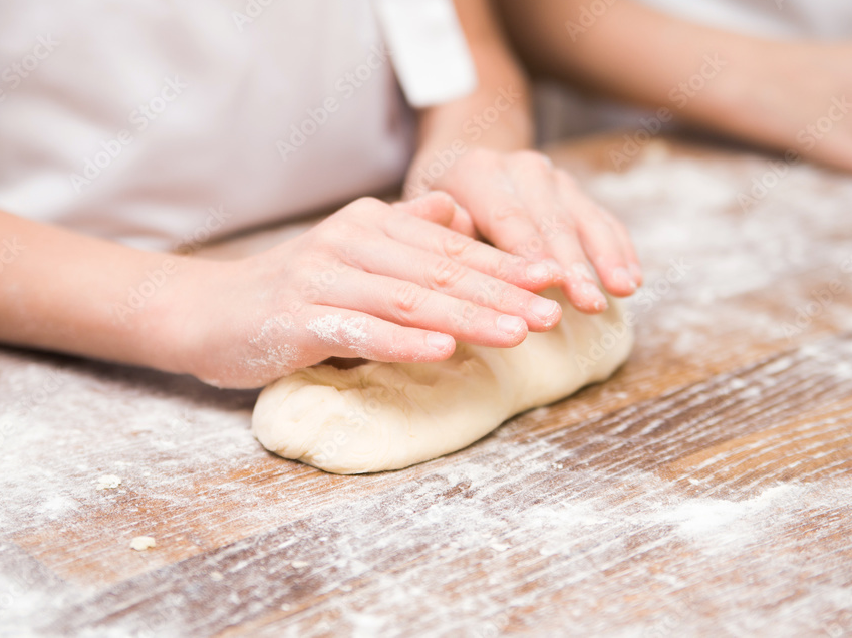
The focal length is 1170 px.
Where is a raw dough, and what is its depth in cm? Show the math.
Pixel: (434, 395)
Endpoints: (262, 440), (629, 344)
Size in the image = sqrt((629 - 262)^2 + (440 - 344)^2) = 379 px
True size: about 15.0 cm
Distance = focal length * true size / size in the image = 1170 * 15.0 / 379 = 46.3 cm
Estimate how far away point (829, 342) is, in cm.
53.7
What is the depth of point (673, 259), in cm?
62.7
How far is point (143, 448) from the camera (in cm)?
46.2
